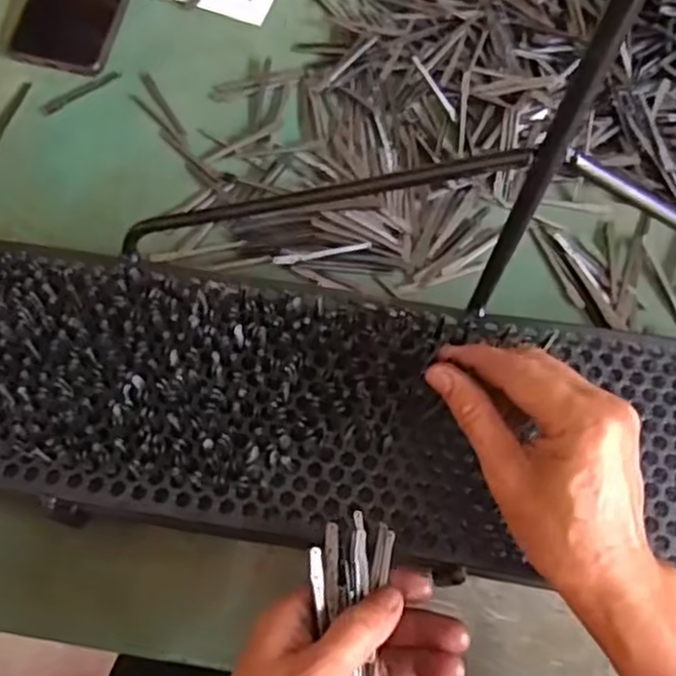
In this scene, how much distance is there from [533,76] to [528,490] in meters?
0.36

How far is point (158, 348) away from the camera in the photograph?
402 mm

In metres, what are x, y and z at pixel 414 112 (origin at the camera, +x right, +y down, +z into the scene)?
(0.058, -0.171, 0.548)

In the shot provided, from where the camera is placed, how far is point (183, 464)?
39.0cm

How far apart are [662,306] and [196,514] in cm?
33.6

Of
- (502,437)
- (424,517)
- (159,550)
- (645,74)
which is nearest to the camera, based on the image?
(502,437)

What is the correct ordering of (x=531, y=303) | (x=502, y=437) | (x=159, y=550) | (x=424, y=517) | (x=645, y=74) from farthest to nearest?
(x=645, y=74), (x=531, y=303), (x=159, y=550), (x=424, y=517), (x=502, y=437)

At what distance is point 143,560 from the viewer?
17.31 inches

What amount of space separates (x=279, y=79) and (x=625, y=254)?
28.8cm

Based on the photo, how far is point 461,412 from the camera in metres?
0.34

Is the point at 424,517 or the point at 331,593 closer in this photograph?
the point at 331,593

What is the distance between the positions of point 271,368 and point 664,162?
1.066 ft

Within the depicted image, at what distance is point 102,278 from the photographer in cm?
41.7

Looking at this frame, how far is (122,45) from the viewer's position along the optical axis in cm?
56.9

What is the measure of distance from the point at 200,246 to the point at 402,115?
0.18 metres

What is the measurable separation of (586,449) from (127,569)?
0.28 meters

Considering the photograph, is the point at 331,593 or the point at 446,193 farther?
the point at 446,193

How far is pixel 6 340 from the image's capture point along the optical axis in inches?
15.82

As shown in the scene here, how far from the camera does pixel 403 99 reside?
552mm

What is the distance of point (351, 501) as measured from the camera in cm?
38.7

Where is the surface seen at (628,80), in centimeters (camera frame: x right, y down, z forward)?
(21.7, -19.2, 54.1)

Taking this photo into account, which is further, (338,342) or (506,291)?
(506,291)

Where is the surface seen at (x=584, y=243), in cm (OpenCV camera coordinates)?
(17.4, -6.7, 51.6)
